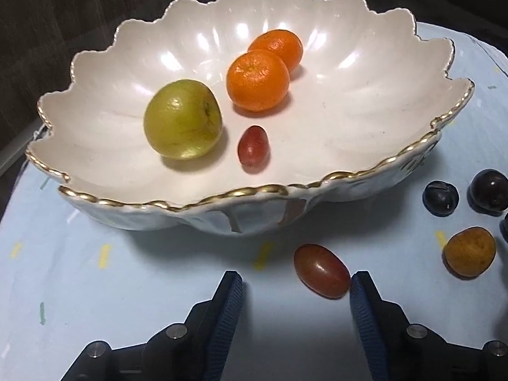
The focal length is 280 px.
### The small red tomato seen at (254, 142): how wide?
1.8cm.

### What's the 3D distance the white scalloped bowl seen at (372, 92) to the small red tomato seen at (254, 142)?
10.7cm.

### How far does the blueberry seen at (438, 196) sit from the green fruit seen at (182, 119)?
14.7cm.

